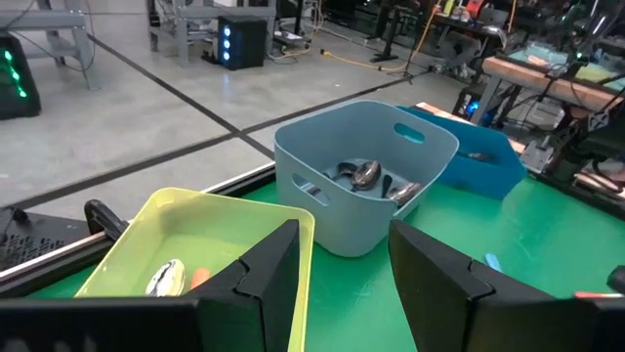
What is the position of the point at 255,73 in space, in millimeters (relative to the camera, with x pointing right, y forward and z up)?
(-608, 3177, 1056)

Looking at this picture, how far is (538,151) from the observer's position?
751 mm

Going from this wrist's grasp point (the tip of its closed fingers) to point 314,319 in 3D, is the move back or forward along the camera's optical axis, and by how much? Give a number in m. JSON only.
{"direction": "forward", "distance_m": 0.228}

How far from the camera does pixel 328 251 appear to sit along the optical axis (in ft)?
1.375

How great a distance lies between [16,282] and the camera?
30.2cm

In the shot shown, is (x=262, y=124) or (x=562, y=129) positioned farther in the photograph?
(x=262, y=124)

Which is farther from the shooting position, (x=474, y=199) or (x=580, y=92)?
(x=580, y=92)

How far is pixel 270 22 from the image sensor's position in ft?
10.749

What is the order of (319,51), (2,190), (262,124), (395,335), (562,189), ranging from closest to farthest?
(395,335) < (562,189) < (2,190) < (262,124) < (319,51)

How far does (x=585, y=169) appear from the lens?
69.4cm

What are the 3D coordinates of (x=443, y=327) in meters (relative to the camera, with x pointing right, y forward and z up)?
(0.029, 0.070, -0.033)

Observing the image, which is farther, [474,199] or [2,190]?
[2,190]

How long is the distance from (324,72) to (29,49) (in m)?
2.551

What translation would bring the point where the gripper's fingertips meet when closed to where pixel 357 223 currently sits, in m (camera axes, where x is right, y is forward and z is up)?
(0.039, 0.262, -0.033)

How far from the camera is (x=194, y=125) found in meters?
2.203

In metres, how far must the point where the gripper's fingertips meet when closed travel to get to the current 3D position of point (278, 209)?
0.266

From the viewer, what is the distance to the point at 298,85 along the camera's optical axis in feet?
10.220

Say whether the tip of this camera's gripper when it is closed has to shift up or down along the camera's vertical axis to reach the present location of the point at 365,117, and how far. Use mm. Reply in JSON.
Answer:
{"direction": "up", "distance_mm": 127}

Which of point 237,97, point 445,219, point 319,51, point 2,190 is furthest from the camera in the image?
point 319,51

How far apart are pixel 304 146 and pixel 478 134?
425 millimetres

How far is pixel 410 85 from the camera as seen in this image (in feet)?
11.967

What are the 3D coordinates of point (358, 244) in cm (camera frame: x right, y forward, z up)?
(5.4, 39.9, -8.3)

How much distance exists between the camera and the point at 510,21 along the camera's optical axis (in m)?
3.514

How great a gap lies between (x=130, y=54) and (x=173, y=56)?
1.285ft

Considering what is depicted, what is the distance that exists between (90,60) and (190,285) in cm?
266.7

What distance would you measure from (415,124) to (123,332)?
535 millimetres

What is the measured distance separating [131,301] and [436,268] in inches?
2.41
